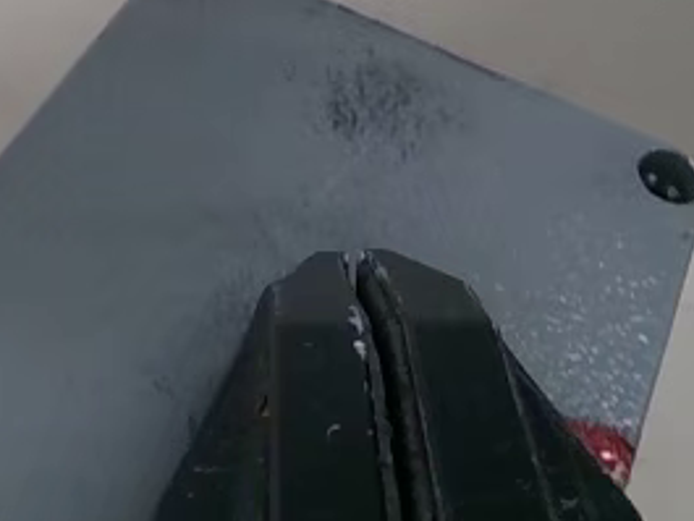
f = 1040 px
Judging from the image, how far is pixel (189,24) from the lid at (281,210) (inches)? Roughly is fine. Looks like 1 in.
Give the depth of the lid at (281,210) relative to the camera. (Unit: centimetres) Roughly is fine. Depth: 11 cm.
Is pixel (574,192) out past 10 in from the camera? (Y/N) N
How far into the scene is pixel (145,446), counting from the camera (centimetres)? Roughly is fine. Close to 9 cm.
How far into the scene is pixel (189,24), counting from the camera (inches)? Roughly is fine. Looks like 5 in.
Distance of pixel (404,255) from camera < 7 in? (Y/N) Y
